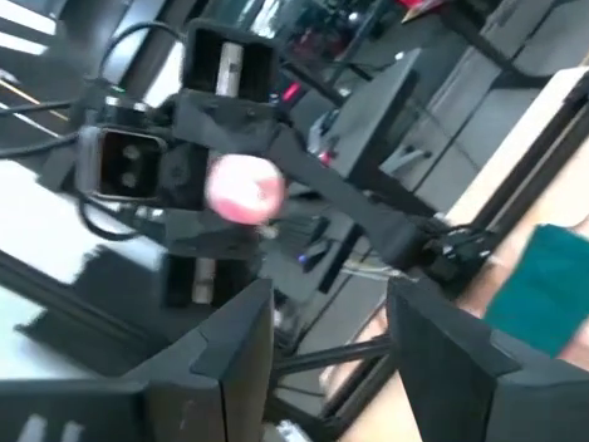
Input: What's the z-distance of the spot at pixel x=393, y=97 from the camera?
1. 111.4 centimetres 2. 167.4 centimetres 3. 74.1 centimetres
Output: 1
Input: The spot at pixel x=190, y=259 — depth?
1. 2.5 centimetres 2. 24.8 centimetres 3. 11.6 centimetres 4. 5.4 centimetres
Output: 2
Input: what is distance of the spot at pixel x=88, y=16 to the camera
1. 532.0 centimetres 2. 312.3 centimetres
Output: 2
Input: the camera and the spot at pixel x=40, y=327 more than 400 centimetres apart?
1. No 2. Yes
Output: 1
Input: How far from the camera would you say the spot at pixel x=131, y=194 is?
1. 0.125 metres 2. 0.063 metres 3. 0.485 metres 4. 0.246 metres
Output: 4
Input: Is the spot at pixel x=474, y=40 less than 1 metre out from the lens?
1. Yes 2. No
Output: 2
